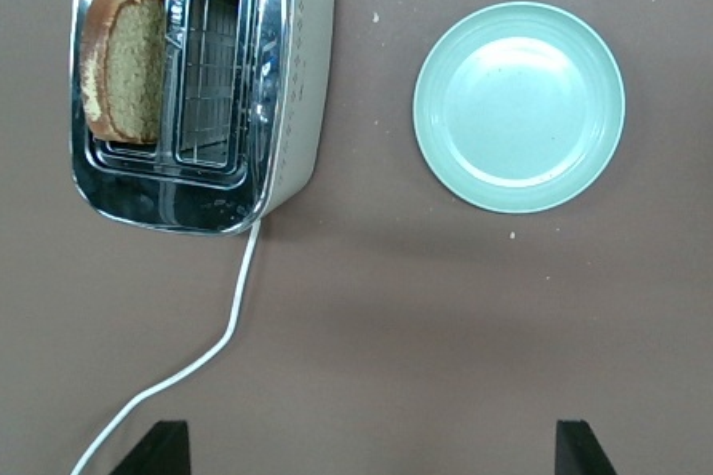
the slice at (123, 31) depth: 40.8 cm
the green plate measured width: 19.7 cm
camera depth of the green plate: 59.9 cm
